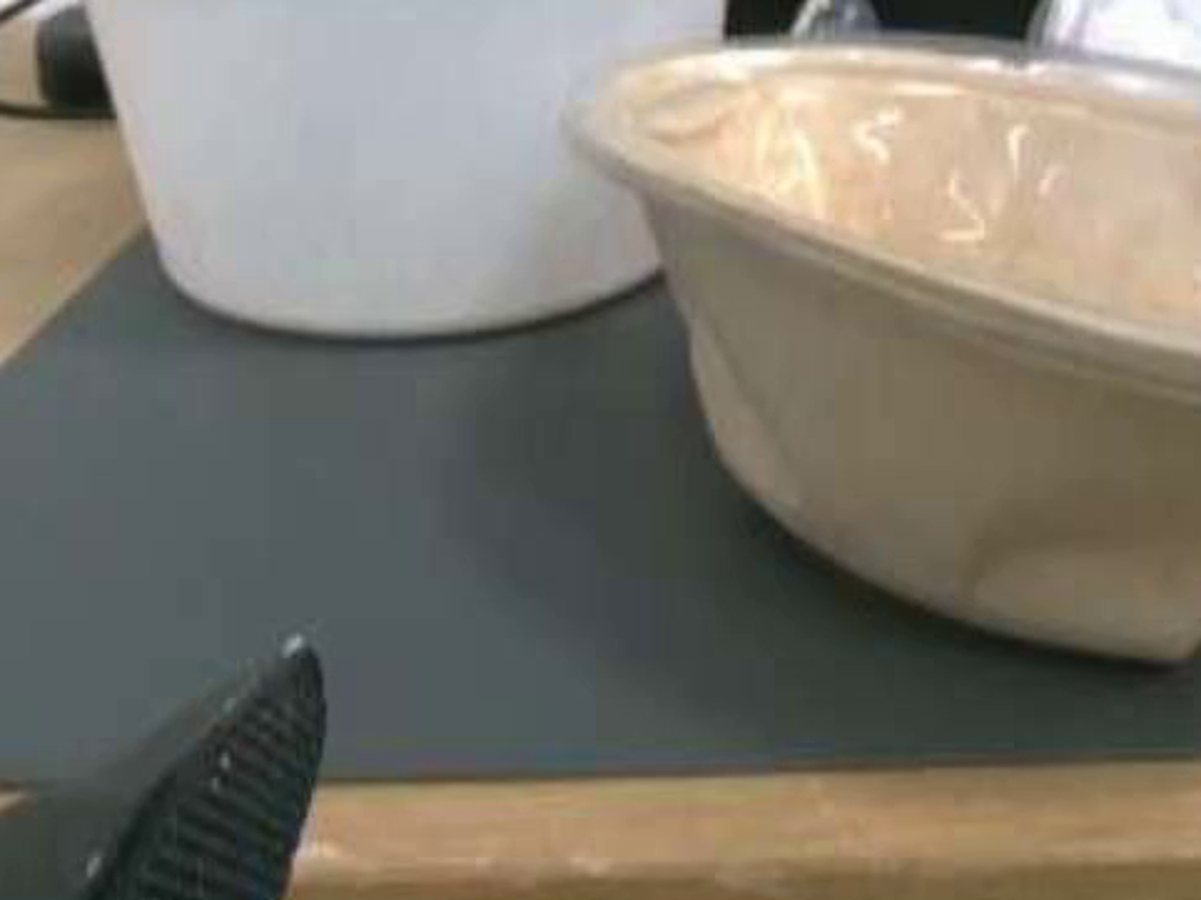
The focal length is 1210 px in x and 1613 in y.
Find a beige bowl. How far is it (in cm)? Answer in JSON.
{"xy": [1065, 335], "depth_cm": 18.2}
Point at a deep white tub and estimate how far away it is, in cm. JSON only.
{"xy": [379, 73], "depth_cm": 32.4}
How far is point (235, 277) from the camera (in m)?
0.360
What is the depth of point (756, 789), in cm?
21.5
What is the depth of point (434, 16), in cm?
31.9
